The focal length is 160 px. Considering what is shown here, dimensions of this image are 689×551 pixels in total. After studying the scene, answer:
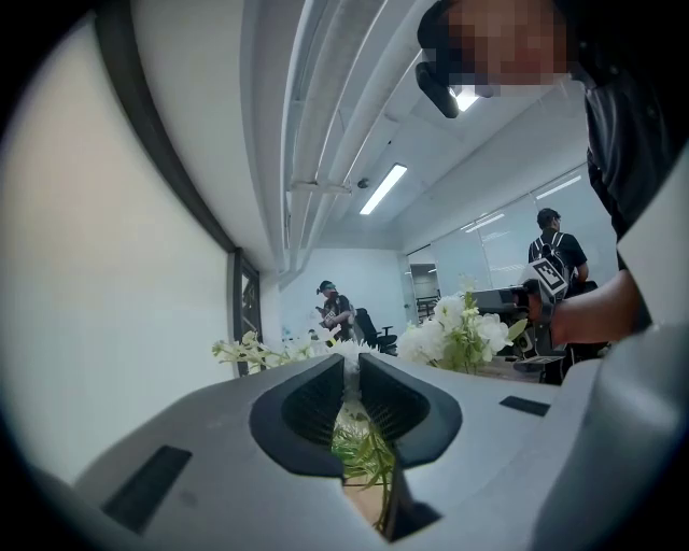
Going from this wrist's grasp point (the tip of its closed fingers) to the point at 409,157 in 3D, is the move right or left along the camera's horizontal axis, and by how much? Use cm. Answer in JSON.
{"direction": "right", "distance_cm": 99.3}

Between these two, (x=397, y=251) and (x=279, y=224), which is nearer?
(x=279, y=224)

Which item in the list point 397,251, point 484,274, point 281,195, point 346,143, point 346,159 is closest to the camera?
point 346,143

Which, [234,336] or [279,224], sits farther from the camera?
[279,224]

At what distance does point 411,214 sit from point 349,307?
9.102ft

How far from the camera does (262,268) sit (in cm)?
197.2

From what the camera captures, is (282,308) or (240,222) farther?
(282,308)

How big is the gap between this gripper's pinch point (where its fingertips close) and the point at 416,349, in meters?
0.115

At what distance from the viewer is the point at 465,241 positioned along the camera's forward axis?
101.50 inches

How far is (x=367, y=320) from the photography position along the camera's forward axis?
3.209 metres

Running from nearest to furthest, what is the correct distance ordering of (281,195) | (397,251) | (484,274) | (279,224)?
(281,195), (279,224), (484,274), (397,251)

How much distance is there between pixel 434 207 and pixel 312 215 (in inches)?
102.14

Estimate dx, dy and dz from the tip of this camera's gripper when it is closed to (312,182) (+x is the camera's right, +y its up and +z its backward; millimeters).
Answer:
(-227, 646, -843)

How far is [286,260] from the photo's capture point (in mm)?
2583

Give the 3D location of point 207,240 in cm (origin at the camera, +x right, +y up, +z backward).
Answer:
(-88.6, 21.7, -83.7)

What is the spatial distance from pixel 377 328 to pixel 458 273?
196.5cm

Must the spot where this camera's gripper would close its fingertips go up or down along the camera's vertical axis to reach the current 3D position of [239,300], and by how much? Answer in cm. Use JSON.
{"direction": "down", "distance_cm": 16.4}

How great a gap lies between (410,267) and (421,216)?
1.276 m

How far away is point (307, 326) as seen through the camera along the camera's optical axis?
9.498 ft

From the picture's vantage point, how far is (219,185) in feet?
1.884

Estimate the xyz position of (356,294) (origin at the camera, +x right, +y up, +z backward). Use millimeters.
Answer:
(212, -419, -3410)

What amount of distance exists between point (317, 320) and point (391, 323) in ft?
5.366

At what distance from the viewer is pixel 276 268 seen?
2.059 m

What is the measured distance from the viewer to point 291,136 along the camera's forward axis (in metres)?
1.496

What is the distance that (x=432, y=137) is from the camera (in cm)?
176.8

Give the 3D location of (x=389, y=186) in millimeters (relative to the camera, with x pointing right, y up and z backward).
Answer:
(605, 1259, -2125)

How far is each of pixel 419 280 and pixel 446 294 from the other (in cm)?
94.8
